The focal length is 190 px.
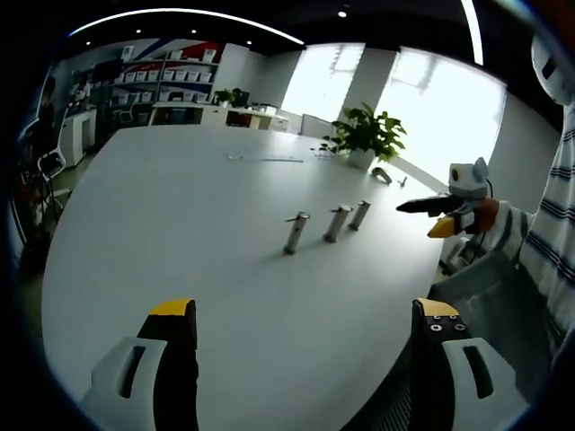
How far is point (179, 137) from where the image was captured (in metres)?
0.57

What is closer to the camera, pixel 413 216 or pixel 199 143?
pixel 199 143

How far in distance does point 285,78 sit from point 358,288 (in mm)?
4860

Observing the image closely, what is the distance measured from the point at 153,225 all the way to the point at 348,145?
0.91 m

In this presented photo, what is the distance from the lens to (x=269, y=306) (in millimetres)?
185

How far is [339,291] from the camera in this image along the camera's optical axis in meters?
0.23

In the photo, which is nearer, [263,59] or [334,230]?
[334,230]

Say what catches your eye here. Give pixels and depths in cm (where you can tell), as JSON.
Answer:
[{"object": "striped sleeve", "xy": [513, 230]}, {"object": "pale pot", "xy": [361, 159], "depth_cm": 94.3}]

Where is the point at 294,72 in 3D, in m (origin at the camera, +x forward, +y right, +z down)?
(3.393, -0.137, -3.373)

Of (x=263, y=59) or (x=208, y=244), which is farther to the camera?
(x=263, y=59)

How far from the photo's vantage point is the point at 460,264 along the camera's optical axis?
1.06 metres

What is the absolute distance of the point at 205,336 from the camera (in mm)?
133

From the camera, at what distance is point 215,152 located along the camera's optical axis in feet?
1.72

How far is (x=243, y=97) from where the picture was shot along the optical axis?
299.4cm

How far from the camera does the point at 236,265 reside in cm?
21.7

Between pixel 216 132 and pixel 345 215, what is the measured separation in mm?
769

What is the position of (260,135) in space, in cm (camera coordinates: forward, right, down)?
(94.2, -21.6, -45.9)

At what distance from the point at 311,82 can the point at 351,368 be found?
4248 mm
